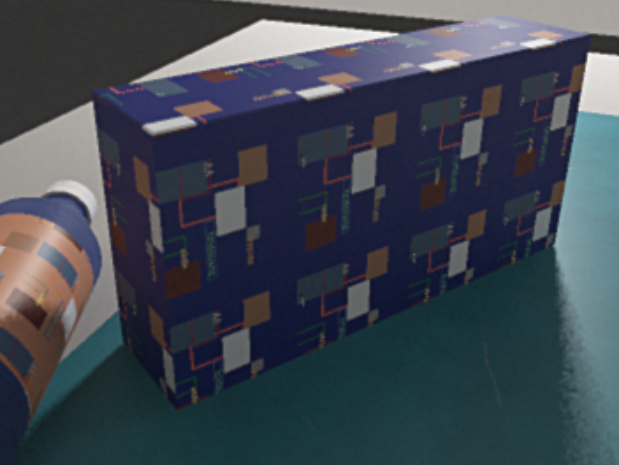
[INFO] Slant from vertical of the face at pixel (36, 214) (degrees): 75°
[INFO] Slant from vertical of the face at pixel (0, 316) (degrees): 54°
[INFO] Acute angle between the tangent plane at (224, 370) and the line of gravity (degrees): 0°
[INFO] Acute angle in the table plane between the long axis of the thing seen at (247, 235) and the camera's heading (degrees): 54°
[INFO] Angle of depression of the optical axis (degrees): 29°
